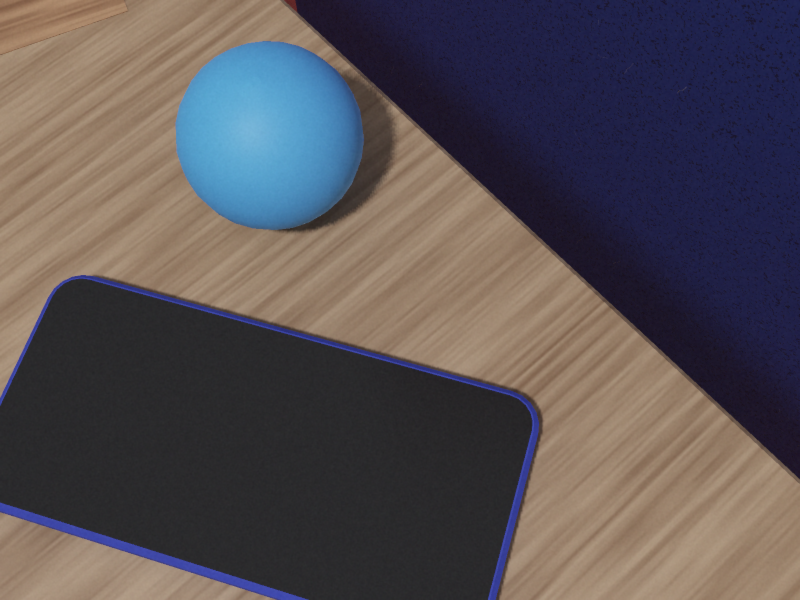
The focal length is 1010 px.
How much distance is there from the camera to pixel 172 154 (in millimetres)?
339

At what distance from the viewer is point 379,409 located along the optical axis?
29.2 cm

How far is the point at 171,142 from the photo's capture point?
0.341 metres

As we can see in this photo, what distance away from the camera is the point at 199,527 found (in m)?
0.280

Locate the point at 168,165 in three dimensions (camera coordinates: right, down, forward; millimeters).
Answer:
(-78, -45, 337)

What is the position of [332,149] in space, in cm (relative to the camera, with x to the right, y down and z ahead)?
(-1.9, -4.3, 28.8)

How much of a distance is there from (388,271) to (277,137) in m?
0.062

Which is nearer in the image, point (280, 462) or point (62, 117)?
point (280, 462)

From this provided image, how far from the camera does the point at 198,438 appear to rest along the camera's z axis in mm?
291

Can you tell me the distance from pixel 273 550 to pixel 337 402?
4.6 centimetres

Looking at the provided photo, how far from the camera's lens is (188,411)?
0.964 ft

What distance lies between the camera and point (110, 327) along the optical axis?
30.5 centimetres

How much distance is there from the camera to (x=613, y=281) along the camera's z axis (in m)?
0.896

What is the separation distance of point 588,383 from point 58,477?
15.7cm

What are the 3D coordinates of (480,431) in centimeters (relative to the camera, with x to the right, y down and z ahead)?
(2.3, 3.8, 28.9)

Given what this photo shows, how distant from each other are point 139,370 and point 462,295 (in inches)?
3.97

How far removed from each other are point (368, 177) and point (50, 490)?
0.453 feet

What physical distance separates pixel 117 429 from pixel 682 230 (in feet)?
1.795

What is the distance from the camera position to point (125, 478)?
0.940ft

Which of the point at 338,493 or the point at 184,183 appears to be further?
the point at 184,183

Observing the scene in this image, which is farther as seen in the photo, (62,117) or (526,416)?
(62,117)
